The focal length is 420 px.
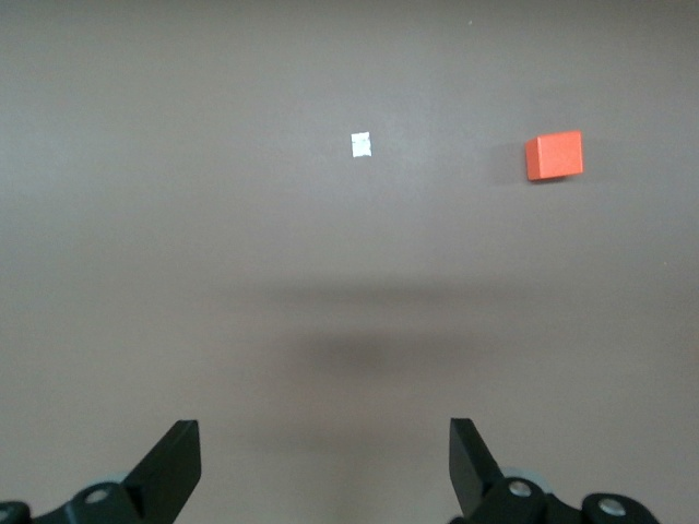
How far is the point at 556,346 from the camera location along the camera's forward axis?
1.844 ft

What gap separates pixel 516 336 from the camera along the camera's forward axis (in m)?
0.565

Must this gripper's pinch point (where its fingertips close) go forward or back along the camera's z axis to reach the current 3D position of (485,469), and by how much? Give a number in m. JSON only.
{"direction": "back", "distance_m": 0.049}

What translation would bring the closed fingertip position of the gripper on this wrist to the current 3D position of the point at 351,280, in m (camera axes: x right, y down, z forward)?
(0.008, -0.044, 0.410)

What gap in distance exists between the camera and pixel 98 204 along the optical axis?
0.590 metres

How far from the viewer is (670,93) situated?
0.505m

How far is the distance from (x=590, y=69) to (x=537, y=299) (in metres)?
0.290

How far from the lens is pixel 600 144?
0.520m

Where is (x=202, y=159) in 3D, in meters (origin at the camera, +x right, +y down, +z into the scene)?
(-0.202, -0.144, 0.568)

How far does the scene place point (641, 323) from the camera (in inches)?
21.57

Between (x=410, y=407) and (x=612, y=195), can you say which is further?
(x=410, y=407)

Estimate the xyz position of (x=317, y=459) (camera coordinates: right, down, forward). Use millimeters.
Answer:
(-52, 282, 617)

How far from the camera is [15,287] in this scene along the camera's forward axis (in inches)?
24.44

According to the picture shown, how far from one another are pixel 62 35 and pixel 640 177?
77.1cm

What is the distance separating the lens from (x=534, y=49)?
512 millimetres

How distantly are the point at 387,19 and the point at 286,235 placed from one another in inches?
11.83

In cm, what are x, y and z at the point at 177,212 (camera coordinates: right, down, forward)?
(-24.2, -7.5, 58.1)

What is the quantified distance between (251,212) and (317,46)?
0.229 m

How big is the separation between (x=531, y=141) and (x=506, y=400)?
34.2 centimetres

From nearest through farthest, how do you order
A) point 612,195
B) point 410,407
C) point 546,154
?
point 546,154
point 612,195
point 410,407

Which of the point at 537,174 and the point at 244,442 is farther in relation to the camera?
the point at 244,442

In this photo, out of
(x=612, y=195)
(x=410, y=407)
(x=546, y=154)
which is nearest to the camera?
(x=546, y=154)

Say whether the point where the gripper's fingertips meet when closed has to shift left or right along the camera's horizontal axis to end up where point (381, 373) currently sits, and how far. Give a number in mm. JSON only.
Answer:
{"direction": "right", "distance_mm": 50}

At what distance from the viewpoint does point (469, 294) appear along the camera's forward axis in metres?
0.563

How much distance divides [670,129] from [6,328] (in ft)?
3.127

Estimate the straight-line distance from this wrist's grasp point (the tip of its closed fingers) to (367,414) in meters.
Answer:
0.461
